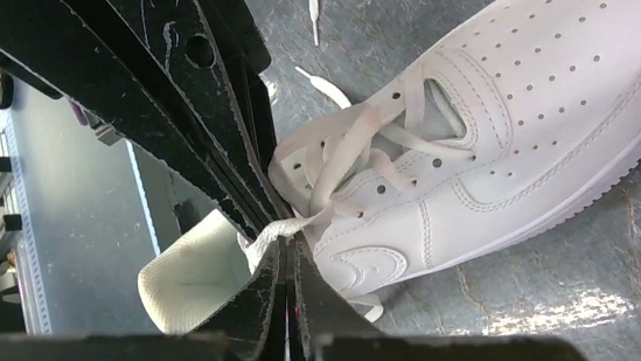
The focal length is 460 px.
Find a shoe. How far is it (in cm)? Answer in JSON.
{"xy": [507, 119], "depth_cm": 17.4}
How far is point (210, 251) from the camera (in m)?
0.275
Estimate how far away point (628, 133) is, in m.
0.172
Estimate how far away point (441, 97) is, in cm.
18.5
